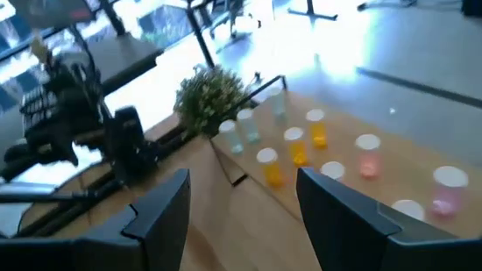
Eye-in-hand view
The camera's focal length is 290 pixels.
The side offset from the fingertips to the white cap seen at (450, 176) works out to 22.0 cm right.
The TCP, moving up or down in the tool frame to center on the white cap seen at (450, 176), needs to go 8.9 cm down.
